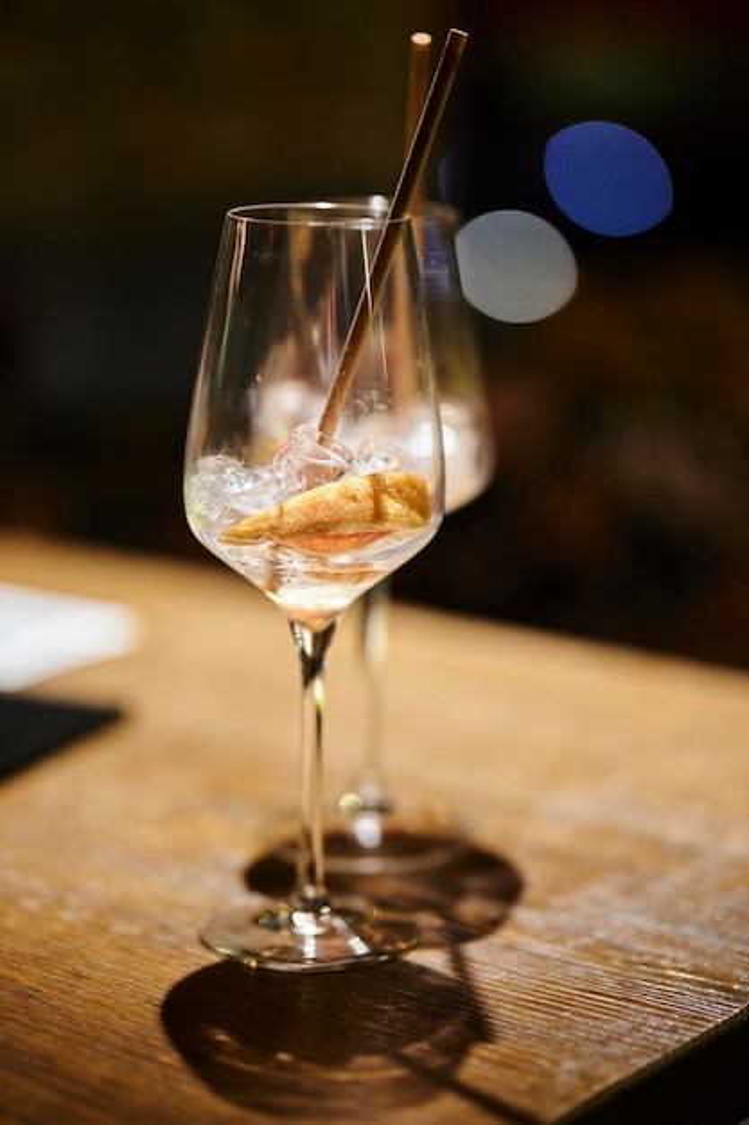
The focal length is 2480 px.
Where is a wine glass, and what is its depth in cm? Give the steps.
Pixel: (315, 489)
Edges: (309, 964), (315, 203)
Size in pixels = √((315 - 309)² + (964 - 203)²) = 761 px
Physical size ≈ 22.1 cm
Distance from the camera = focal length · physical size / size in pixels = 2480 · 22.1 / 761 = 72.0 cm
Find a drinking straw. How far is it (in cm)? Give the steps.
Pixel: (392, 225)
Edges: (324, 434), (460, 31)
Size in pixels = √((460 - 324)² + (434 - 31)²) = 425 px
Physical size ≈ 12.2 cm
Distance from the camera = focal length · physical size / size in pixels = 2480 · 12.2 / 425 = 71.2 cm
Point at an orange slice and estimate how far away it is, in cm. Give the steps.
Pixel: (340, 514)
Edges: (220, 538), (428, 496)
Size in pixels = √((428 - 220)² + (538 - 496)²) = 212 px
Physical size ≈ 6.0 cm
Distance from the camera = focal length · physical size / size in pixels = 2480 · 6.0 / 212 = 70.2 cm
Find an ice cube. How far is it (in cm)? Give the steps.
Pixel: (309, 460)
Edges: (266, 468), (351, 451)
Size in pixels = √((351 - 266)² + (468 - 451)²) = 87 px
Physical size ≈ 2.5 cm
Distance from the camera = focal length · physical size / size in pixels = 2480 · 2.5 / 87 = 71.3 cm
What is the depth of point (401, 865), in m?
0.839
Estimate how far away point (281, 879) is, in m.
0.818
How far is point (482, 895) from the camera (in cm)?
79.9
